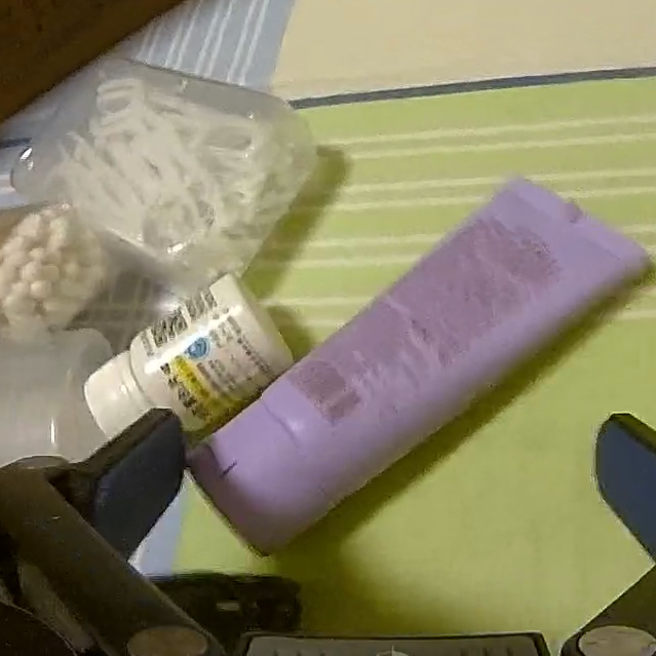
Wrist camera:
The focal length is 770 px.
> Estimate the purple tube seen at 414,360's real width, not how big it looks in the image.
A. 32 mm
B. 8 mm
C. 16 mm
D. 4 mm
A
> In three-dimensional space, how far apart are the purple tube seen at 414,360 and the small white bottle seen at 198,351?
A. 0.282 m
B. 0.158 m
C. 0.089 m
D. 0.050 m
D
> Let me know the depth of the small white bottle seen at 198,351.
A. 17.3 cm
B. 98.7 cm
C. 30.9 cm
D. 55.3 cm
A
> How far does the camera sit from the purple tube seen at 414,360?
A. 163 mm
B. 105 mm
A
